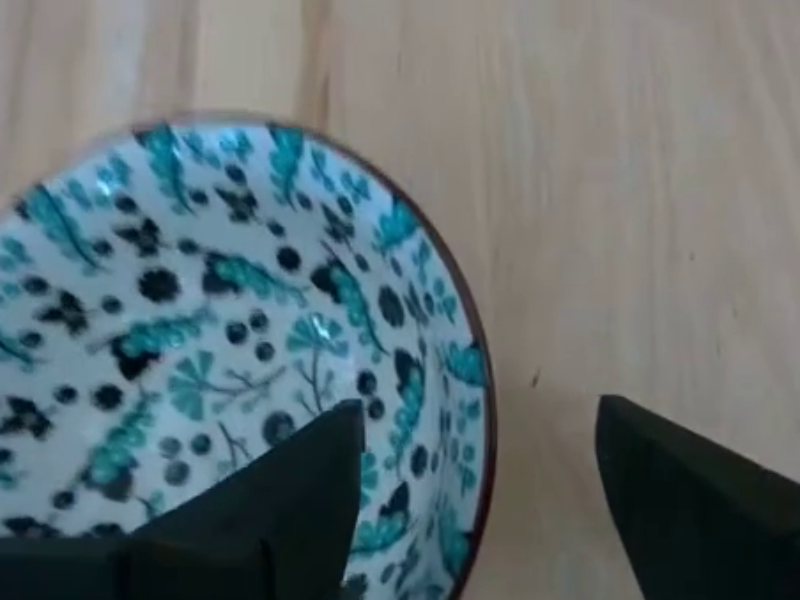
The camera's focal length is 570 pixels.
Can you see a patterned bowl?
yes
